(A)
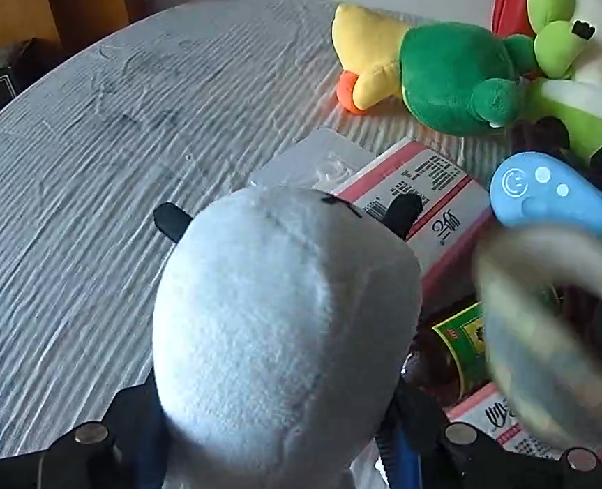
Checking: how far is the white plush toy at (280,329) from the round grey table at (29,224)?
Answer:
312 mm
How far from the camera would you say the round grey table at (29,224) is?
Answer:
303 mm
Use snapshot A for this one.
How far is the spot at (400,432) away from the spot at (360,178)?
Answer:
200 mm
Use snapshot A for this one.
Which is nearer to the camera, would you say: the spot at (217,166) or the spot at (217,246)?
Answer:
the spot at (217,246)
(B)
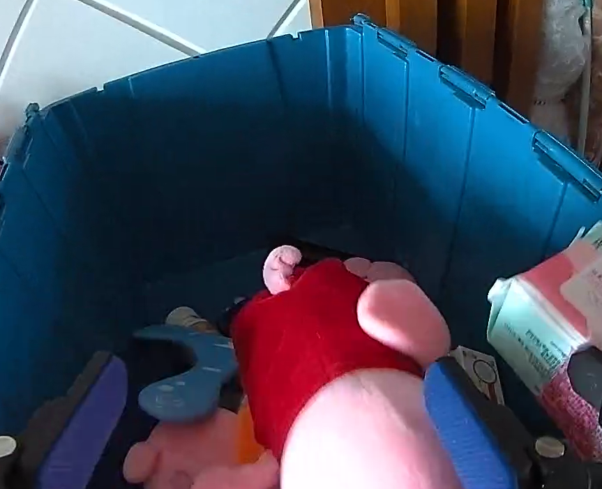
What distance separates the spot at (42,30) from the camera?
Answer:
565 mm
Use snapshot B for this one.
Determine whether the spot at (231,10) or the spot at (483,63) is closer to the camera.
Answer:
the spot at (231,10)
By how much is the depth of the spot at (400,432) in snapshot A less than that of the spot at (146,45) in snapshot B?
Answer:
528 mm
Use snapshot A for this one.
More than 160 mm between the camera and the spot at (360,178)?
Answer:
yes
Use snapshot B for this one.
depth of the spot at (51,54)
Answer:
595 mm
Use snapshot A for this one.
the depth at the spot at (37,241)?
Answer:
292 mm
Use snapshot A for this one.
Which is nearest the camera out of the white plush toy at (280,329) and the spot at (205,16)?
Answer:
the white plush toy at (280,329)
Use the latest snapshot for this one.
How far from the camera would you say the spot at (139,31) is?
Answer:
594 mm
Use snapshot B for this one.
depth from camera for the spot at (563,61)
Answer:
808 mm
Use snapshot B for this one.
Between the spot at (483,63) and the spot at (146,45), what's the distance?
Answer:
637 mm
